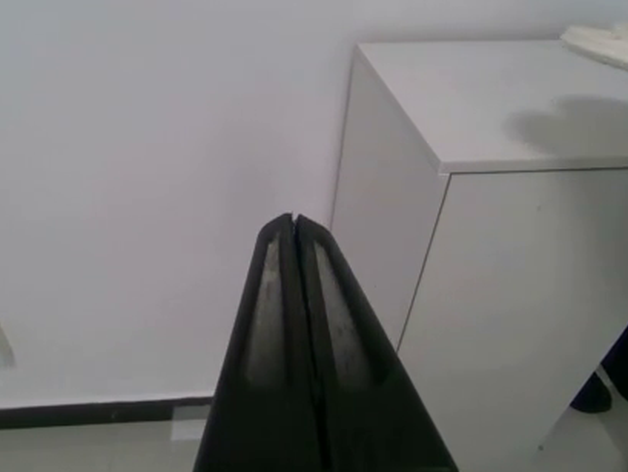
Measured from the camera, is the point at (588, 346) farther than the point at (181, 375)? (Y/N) N
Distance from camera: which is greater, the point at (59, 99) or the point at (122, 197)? Of the two, the point at (59, 99) and the point at (122, 197), the farther is the point at (122, 197).
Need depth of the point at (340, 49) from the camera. The point at (340, 49) is at a depth of 0.543m.
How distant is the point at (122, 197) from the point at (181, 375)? A straight line from the point at (181, 375) to the point at (122, 197) would be 0.357m long.
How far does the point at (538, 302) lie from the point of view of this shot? The estimated depth of the point at (538, 302) from the camera is 0.453m.
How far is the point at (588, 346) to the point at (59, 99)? A string stretched from the point at (588, 346) to the point at (59, 99) would measure 0.593m.
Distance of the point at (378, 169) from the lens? The distance between the lens and the point at (378, 169) is 0.476m.
